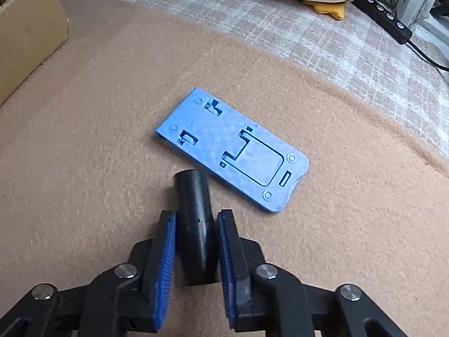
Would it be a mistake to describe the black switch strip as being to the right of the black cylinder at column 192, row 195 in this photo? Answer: no
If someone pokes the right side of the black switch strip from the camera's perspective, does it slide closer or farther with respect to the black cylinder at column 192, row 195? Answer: closer
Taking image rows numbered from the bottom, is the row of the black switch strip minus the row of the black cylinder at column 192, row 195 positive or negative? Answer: positive
